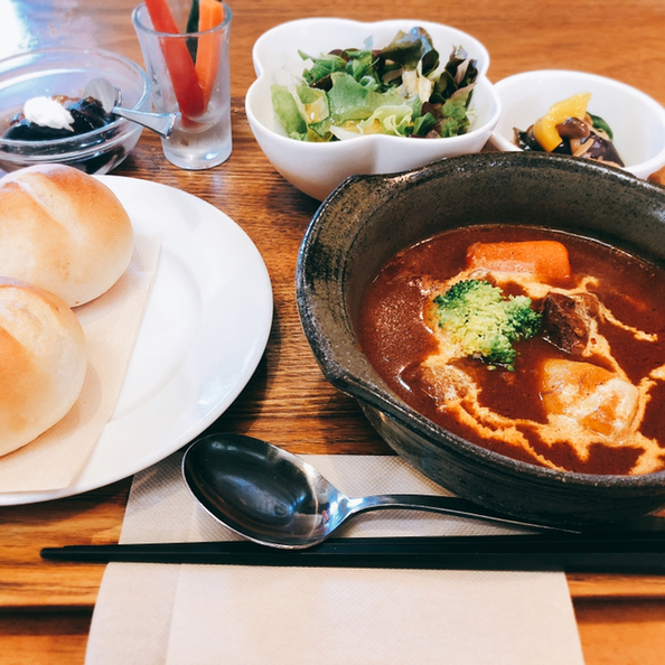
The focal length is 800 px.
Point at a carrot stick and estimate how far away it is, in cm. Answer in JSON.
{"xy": [522, 259], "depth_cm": 34.5}
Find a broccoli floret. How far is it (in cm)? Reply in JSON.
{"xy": [486, 320], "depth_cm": 30.7}
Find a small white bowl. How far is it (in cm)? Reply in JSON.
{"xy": [366, 148], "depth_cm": 34.9}
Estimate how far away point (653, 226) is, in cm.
32.6
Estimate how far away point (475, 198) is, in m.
0.34
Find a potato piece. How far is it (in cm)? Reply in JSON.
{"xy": [589, 396], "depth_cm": 29.5}
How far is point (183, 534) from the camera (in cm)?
27.8
